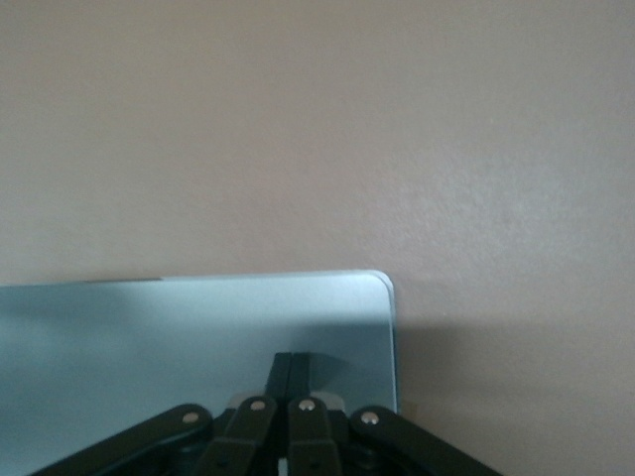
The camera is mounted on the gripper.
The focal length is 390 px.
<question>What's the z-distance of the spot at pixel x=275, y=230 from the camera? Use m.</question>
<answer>The depth of the spot at pixel x=275, y=230 is 0.201m.</answer>
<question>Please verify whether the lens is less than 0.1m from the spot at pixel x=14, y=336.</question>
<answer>no</answer>
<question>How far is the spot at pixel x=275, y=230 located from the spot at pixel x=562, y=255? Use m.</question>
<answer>From the spot at pixel x=275, y=230 to the spot at pixel x=562, y=255 it is 0.134m.</answer>
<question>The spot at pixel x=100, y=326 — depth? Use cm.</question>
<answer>Looking through the camera, the spot at pixel x=100, y=326 is about 21.4cm away.</answer>
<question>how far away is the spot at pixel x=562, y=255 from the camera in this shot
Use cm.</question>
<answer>The depth of the spot at pixel x=562, y=255 is 16.7cm.</answer>
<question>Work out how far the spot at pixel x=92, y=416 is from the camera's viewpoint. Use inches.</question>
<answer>The depth of the spot at pixel x=92, y=416 is 8.2in.</answer>
